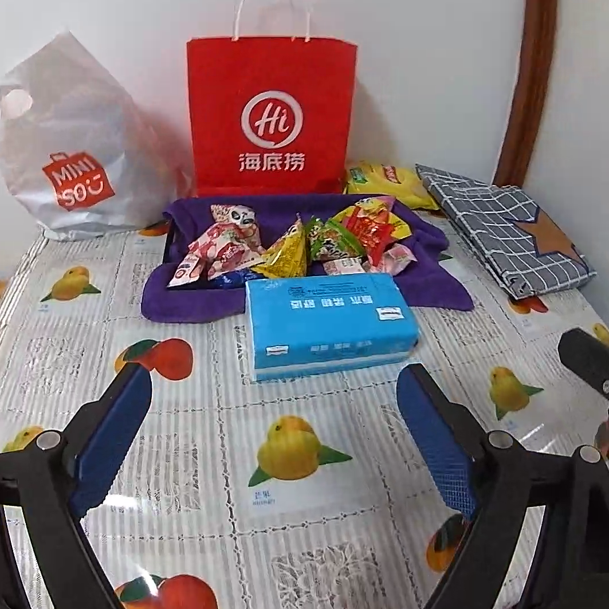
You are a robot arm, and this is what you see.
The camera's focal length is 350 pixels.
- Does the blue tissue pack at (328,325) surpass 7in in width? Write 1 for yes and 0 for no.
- 0
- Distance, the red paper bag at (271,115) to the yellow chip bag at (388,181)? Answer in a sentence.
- The Euclidean distance from the red paper bag at (271,115) to the yellow chip bag at (388,181) measures 24cm.
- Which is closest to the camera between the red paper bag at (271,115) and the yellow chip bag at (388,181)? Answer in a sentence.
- Of the red paper bag at (271,115) and the yellow chip bag at (388,181), the camera is closer to the red paper bag.
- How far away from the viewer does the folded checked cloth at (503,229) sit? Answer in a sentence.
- From the lens, the folded checked cloth at (503,229) is about 53cm away.
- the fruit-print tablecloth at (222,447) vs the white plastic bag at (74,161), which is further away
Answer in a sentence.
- Looking at the fruit-print tablecloth at (222,447) and the white plastic bag at (74,161), the one further back is the white plastic bag.
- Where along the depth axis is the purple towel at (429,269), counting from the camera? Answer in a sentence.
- Measured from the camera, the purple towel at (429,269) is 41cm away.
